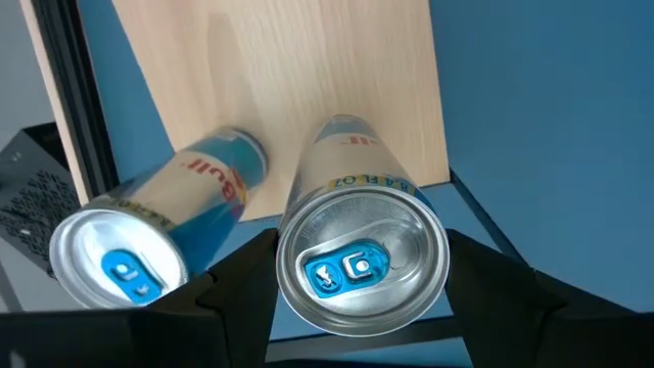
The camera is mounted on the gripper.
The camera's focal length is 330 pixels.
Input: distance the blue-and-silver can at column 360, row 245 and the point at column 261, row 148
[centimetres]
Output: 15.6
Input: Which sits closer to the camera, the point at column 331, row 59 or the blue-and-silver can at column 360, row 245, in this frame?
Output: blue-and-silver can at column 360, row 245
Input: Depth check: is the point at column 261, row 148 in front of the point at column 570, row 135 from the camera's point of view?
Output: Yep.
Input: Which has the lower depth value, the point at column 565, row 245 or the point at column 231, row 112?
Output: point at column 231, row 112
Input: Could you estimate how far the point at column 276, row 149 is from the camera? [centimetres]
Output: 24.2
